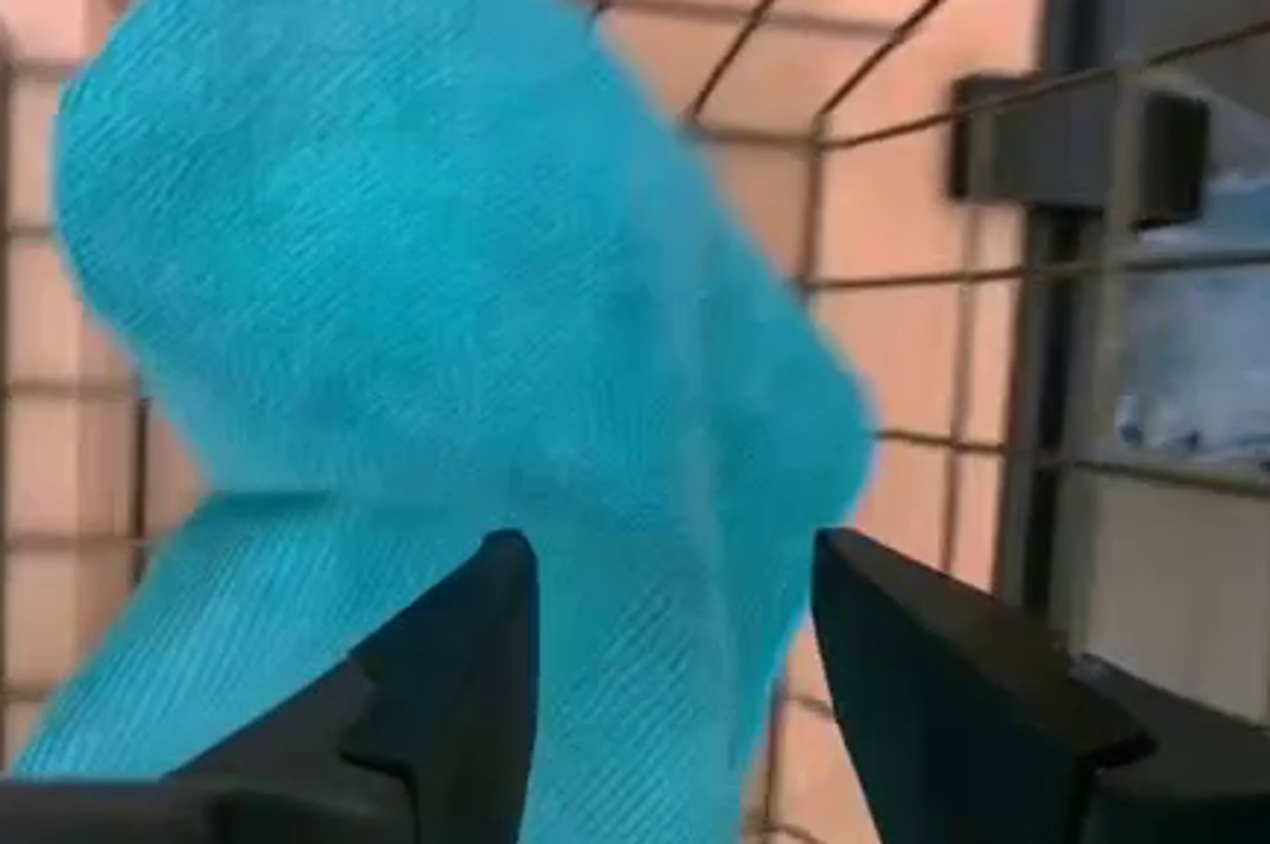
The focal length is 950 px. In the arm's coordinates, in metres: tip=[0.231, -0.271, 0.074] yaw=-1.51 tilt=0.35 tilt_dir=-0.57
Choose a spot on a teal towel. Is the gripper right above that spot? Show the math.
Teal towel: pixel (629, 405)
Where the gripper would land: (608, 532)
Offset right in the picture ≈ 0.004 m
Offset up in the picture ≈ 0.019 m
Picture right, in the arm's axes = (cos(yaw), sin(yaw)) = (cos(-1.51), sin(-1.51)) = (0.061, -0.998)
Picture up, in the arm's axes = (-sin(yaw), cos(yaw)) = (0.998, 0.061)
Move = offset right · picture right + offset up · picture up = 0.004 · (0.061, -0.998) + 0.019 · (0.998, 0.061) = (0.019, -0.003) m
New position = tip + move = (0.231, -0.271) + (0.019, -0.003) = (0.250, -0.274) m
Distance to move = √(0.019² + (-0.003)²) = 0.019 m
Lined up (within 0.02 m)? 0.019 < 0.02, so yes
